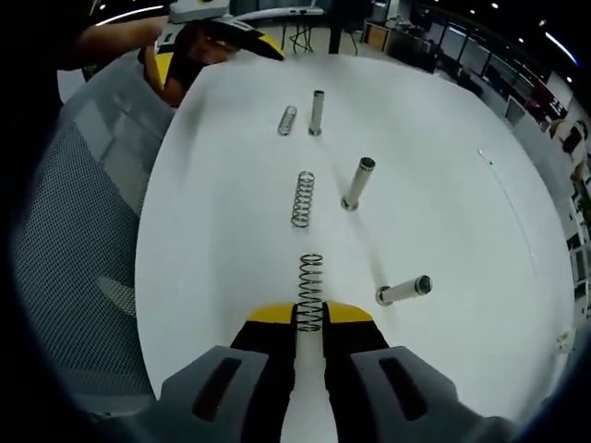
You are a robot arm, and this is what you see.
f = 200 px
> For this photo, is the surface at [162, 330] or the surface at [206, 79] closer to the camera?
the surface at [162, 330]
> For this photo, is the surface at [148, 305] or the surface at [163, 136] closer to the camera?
the surface at [148, 305]
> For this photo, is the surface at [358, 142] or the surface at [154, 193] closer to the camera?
the surface at [154, 193]
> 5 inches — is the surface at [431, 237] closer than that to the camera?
no
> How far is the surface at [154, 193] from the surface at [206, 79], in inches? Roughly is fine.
roughly 14 inches
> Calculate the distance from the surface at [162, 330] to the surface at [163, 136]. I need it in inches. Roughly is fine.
roughly 11 inches
